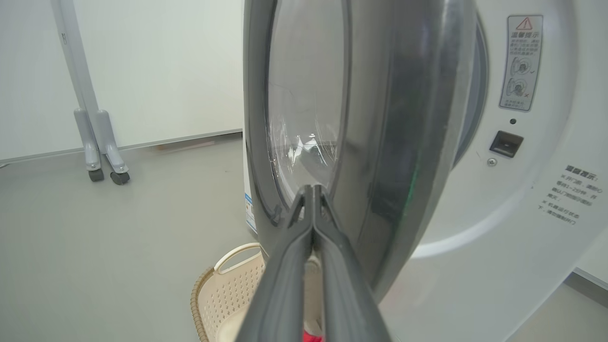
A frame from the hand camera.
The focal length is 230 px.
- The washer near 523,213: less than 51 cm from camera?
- yes
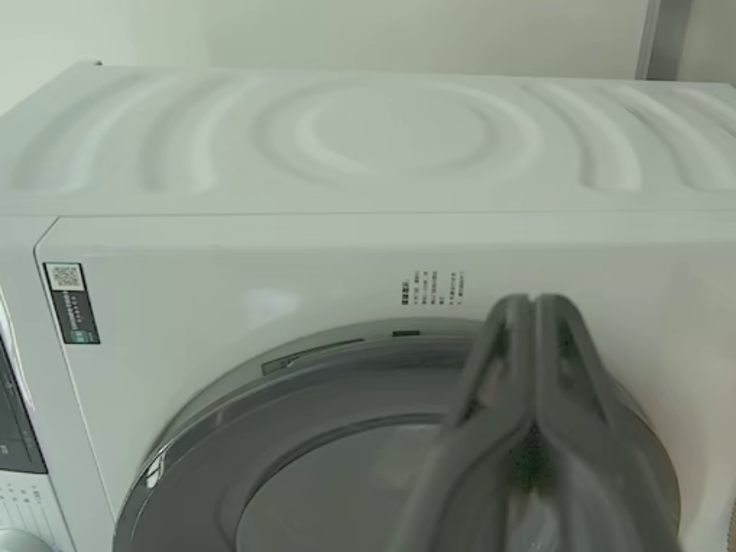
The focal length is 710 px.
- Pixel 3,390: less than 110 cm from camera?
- yes
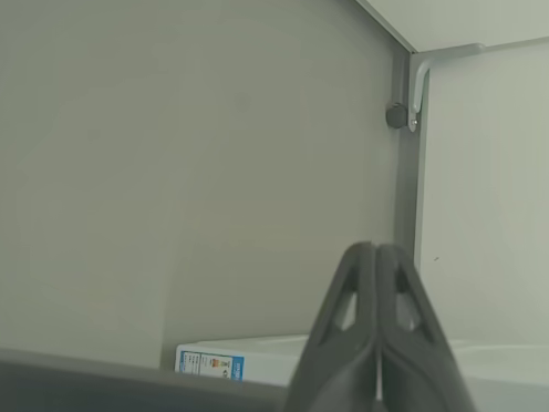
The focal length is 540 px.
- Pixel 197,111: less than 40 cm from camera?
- no
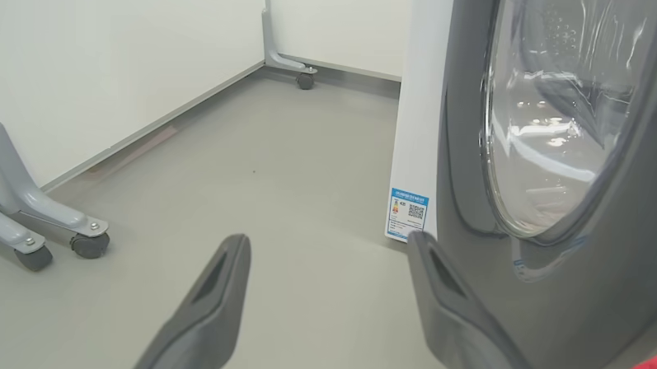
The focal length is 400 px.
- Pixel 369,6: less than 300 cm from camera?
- yes
